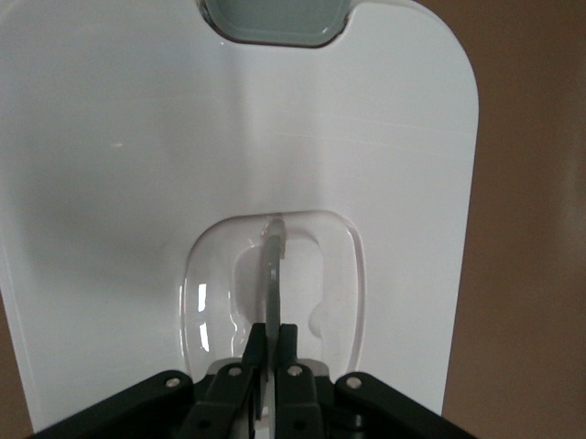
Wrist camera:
What's the depth to the thin upright handle bar near column 272, row 273? Measure in inches. -> Around 6.9 in.
camera to point column 56, row 88 distance pls
Measure in inches. -> Around 6.5 in.
Relative to the camera, is point column 165, row 158 nearer than point column 384, row 293? Return a boolean. -> True
What's the depth of point column 380, row 176 in this frame? Measure in inches. -> Around 8.1 in.
In this picture, how far from the camera is point column 222, row 21? Measure in inches. -> Around 6.6 in.
Check whether the distance from the camera to point column 249, row 96 exceeds 5 in. Return a boolean. -> True
How far is point column 9, row 135 from me, looking through this camera? Measure in inches. -> Around 6.5 in.
